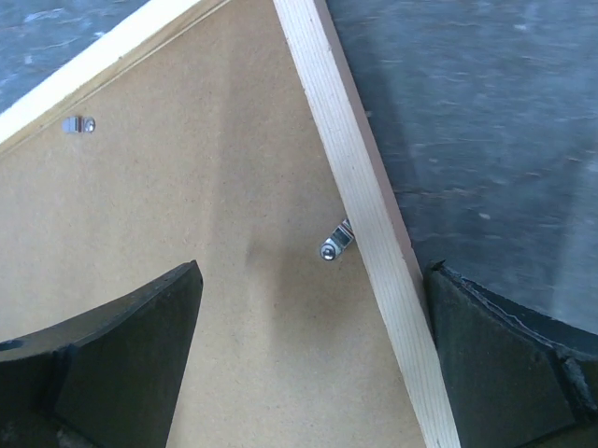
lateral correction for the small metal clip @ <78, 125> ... Left
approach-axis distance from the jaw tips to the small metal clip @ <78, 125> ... 102 mm
